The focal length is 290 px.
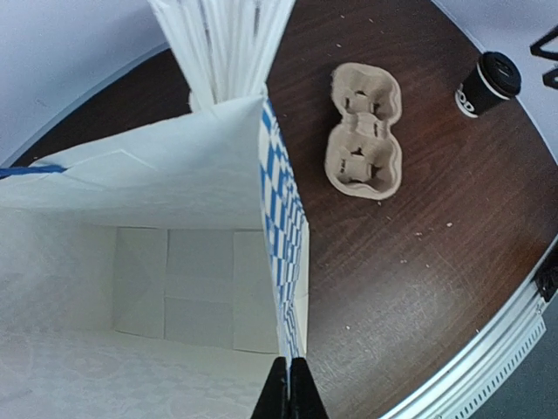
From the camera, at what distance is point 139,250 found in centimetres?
37.6

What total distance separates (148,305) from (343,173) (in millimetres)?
332

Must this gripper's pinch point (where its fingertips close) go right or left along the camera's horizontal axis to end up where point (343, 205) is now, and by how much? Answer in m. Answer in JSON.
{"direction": "right", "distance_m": 0.078}

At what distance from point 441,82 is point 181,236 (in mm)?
522

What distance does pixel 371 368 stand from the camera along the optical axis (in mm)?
368

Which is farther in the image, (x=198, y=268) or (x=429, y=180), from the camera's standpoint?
(x=429, y=180)

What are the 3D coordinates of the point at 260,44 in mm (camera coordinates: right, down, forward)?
(-26, -169, 251)

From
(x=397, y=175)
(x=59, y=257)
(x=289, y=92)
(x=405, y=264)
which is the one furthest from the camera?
(x=289, y=92)

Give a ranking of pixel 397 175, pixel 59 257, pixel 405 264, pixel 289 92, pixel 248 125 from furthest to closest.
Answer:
pixel 289 92
pixel 405 264
pixel 397 175
pixel 59 257
pixel 248 125

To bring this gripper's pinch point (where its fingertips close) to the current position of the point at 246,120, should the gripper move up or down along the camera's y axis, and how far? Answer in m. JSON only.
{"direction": "up", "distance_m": 0.087}

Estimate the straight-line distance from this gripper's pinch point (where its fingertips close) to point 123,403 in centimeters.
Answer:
13.8

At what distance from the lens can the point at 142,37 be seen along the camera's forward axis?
1.345ft

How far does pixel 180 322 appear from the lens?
1.187ft

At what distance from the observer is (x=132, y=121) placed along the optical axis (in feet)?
1.347

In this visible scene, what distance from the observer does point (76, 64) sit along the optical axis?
36.3cm

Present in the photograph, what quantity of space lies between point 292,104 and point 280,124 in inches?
1.58

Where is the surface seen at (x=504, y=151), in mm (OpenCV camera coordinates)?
(416, -127, 445)

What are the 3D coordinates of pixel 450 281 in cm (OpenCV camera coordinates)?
(25.2, 9.8, 39.6)

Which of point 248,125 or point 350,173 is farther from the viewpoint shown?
point 350,173

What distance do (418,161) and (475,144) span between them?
0.138m

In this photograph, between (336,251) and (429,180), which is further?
(429,180)

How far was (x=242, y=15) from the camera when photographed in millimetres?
220

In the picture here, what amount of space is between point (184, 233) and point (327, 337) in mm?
240

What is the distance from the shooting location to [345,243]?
0.397 m

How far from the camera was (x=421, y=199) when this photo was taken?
41.5cm

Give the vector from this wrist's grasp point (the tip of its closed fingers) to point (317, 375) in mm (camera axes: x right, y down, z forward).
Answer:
(42, 164, 270)

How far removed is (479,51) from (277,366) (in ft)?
2.384
